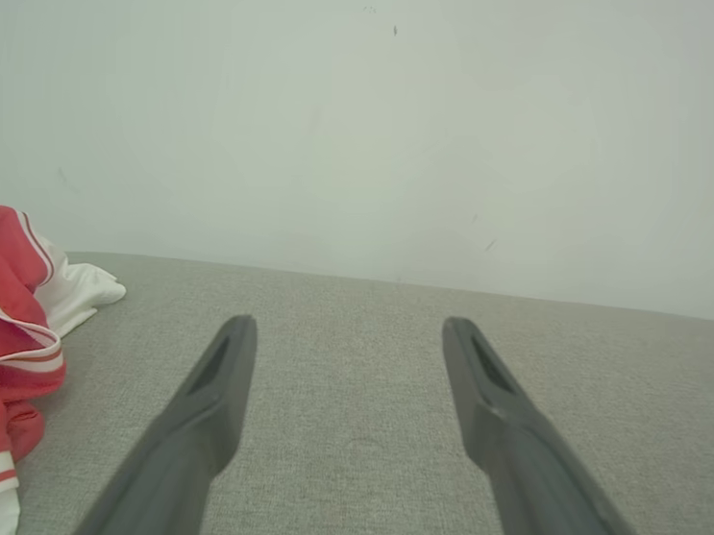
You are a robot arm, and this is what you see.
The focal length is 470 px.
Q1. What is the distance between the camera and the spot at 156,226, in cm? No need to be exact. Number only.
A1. 63

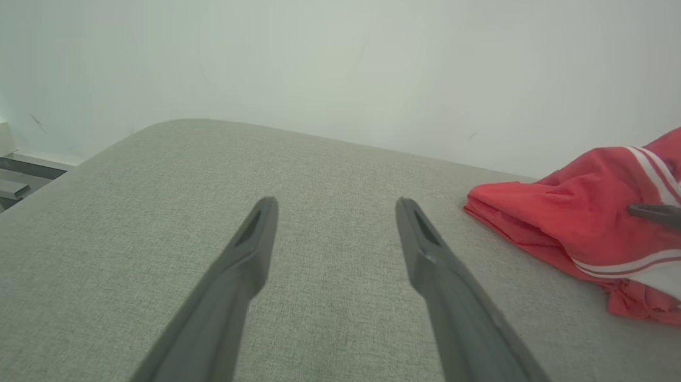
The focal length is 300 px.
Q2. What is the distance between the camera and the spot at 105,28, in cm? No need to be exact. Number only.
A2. 56

